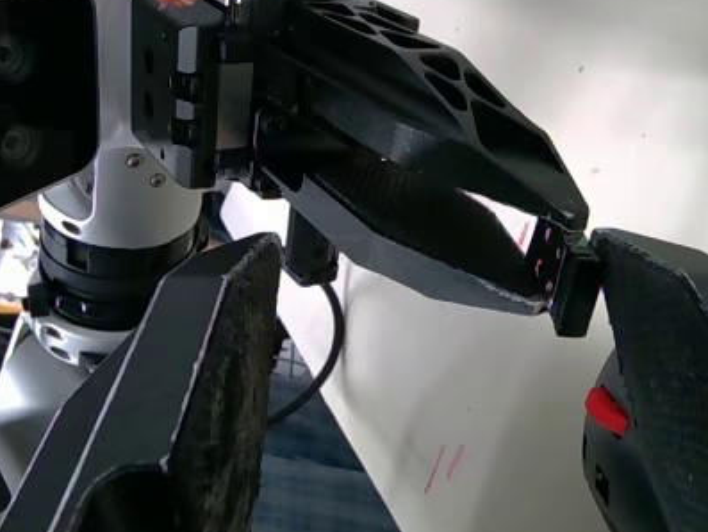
Relative to the camera, the surface at x=129, y=174 sits at a depth of 22.8 cm.
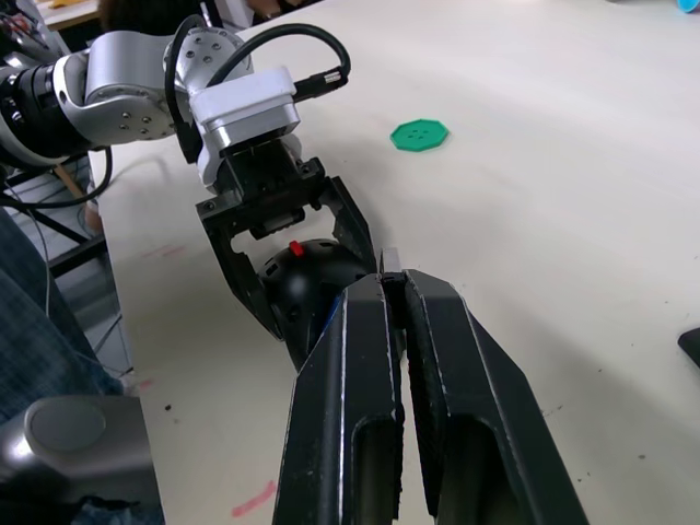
Relative to the camera, the surface at x=228, y=42 sits at a depth of 26.5 cm.
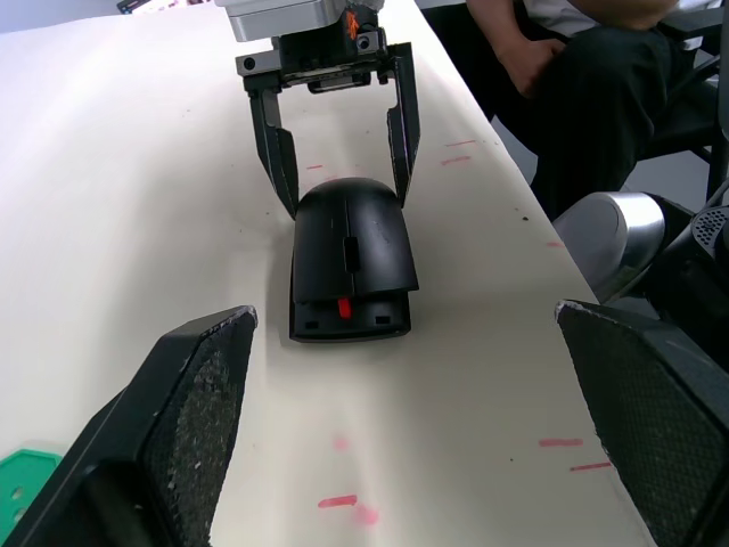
Relative to the camera, the surface at x=263, y=117 sits at a depth of 23.2 cm.
